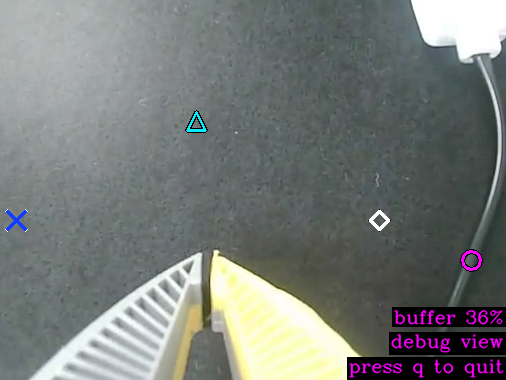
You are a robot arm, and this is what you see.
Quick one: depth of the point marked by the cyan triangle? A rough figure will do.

0.15 m

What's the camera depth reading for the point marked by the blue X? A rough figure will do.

0.15 m

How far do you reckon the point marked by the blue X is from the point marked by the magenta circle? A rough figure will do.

0.14 m

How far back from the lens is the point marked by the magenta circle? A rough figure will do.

0.15 m

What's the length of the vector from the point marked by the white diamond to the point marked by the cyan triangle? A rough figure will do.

0.07 m

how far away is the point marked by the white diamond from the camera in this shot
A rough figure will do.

0.15 m

